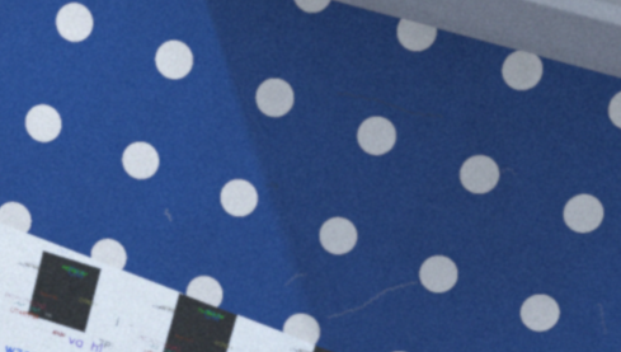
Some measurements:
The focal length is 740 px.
distance from the surface at [201, 109] to the surface at [198, 329] is roughly 92.7 cm
In camera coordinates, the surface at [577, 115] has a depth of 18.1 cm.
In terms of distance to the camera, between the surface at [254, 259] and the surface at [198, 329] the larger belongs to the surface at [198, 329].
The range from the camera to the surface at [551, 181] is 18.4 cm.
The Euclidean distance from the surface at [381, 258] to the surface at [577, 115] measures 6.0 cm.
Measured point to point, the surface at [74, 244] and the surface at [254, 259] are 4.8 cm apart.
